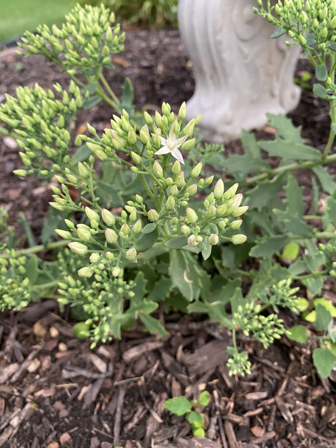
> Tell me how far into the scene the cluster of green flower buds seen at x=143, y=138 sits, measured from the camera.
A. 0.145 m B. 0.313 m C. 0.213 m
C
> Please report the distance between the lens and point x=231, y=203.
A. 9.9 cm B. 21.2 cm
B
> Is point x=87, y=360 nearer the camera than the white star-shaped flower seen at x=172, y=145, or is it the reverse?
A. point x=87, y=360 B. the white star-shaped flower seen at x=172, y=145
B
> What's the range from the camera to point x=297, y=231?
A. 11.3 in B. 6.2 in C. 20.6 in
A
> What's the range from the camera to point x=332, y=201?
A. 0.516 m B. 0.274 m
B
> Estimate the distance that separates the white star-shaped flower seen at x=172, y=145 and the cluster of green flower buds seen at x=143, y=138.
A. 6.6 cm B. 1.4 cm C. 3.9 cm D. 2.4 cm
B
